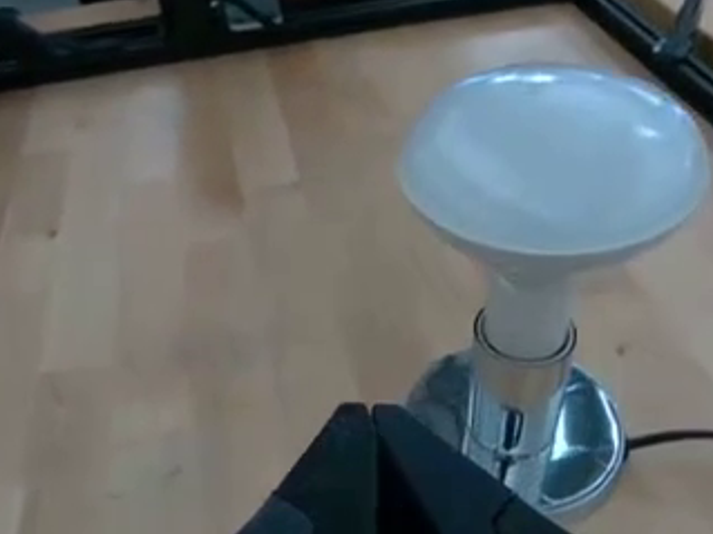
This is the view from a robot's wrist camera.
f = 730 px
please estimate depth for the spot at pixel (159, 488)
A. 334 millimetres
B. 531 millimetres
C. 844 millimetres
A

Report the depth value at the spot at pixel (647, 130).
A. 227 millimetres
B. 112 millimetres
A

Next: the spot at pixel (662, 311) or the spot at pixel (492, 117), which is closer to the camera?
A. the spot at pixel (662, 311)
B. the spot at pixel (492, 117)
B

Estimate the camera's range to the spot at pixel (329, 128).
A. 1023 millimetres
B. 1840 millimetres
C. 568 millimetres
C

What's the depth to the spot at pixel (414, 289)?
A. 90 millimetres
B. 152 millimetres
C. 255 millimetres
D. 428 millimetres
D

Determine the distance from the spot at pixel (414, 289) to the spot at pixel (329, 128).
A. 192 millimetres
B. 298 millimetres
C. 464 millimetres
A

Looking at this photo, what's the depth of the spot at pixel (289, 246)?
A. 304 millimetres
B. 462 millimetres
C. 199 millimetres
B

